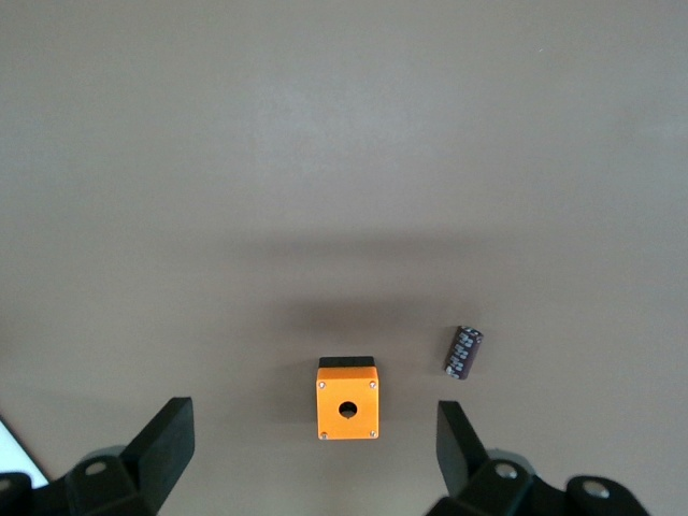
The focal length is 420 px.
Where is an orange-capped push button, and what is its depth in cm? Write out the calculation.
Position in the image: (347, 386)
Edges: (347, 357), (347, 439)
Apparent size = 439 - 357 = 82 px
Real size ≈ 9.6 cm
Distance = focal length × real size / apparent size = 420 × 9.6 / 82 = 49.2 cm
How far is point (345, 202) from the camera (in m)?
0.501
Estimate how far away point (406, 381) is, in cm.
54.8
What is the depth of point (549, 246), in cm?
51.5
